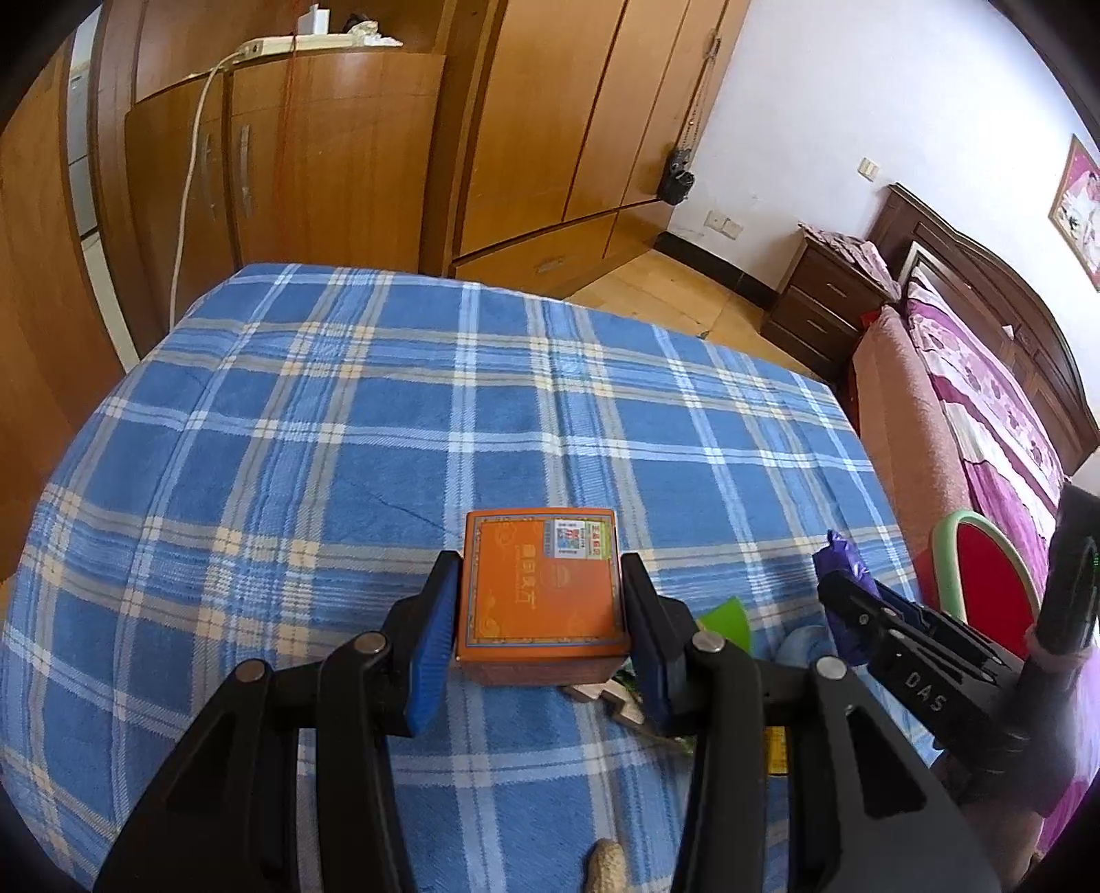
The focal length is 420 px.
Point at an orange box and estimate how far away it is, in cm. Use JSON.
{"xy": [540, 595], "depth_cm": 10.2}
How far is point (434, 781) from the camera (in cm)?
11.1
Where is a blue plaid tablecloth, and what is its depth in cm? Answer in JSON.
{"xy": [344, 447], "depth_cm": 18.9}
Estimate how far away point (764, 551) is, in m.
0.208
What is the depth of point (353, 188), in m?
0.517
